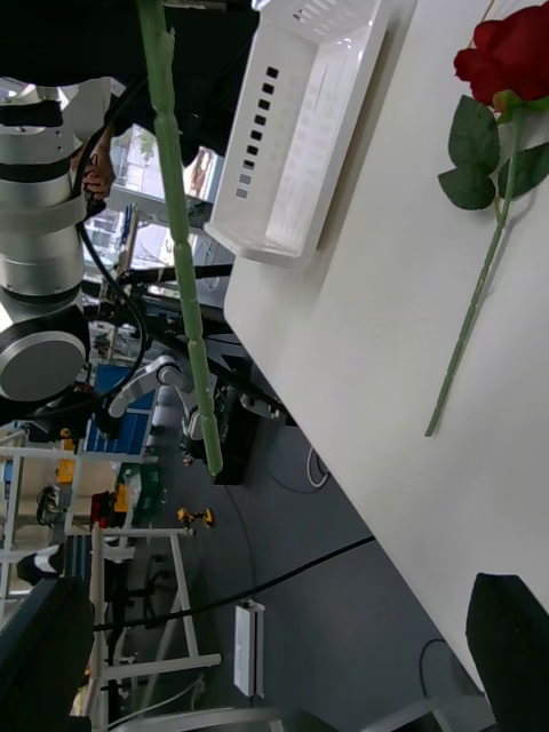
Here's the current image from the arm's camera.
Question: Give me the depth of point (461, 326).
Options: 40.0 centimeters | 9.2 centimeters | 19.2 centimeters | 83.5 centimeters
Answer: 40.0 centimeters

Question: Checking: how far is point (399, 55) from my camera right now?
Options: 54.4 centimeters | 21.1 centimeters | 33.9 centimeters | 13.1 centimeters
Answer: 54.4 centimeters

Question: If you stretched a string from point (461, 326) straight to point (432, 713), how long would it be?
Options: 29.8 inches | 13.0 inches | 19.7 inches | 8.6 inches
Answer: 19.7 inches

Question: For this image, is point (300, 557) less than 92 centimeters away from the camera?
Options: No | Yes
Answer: No

